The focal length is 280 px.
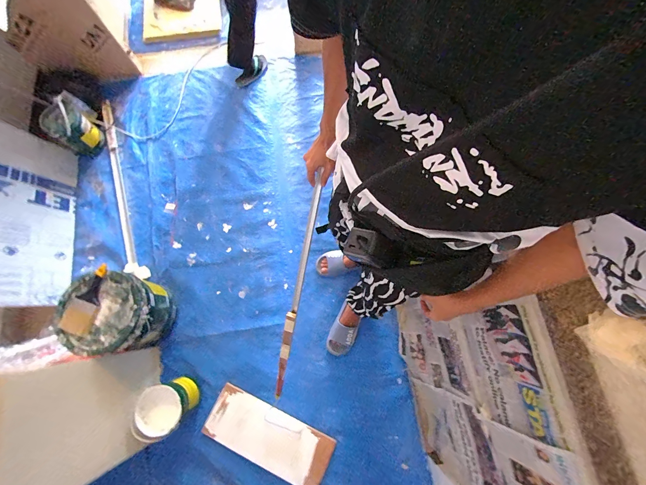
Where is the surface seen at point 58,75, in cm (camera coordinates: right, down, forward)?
(-151.6, -95.8, 158.7)

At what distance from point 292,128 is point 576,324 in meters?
1.557

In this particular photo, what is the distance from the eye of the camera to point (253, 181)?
5.080ft

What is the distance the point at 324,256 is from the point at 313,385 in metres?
0.605

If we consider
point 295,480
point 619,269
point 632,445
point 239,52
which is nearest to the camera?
point 619,269

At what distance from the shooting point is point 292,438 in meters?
1.228

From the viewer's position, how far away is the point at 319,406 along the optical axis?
4.147 feet

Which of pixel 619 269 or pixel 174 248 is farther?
pixel 174 248

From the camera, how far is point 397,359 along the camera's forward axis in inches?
52.31

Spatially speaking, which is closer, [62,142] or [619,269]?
[619,269]

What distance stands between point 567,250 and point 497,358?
426mm

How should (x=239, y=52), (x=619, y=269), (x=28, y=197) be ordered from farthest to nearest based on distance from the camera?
(x=239, y=52)
(x=28, y=197)
(x=619, y=269)

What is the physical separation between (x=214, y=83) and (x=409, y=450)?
227.0cm

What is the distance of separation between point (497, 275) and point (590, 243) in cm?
14.8

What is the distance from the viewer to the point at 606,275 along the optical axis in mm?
268

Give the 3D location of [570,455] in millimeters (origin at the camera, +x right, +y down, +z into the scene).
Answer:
(428, 367, 477)

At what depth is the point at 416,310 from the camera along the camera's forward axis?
1.215 metres

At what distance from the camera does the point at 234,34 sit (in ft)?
5.587

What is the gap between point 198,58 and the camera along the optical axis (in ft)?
5.918

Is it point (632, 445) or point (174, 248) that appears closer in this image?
point (632, 445)

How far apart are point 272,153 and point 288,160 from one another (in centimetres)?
9.9

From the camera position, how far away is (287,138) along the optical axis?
1621mm

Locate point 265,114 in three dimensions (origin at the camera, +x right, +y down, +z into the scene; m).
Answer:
(-0.348, -0.771, 1.673)
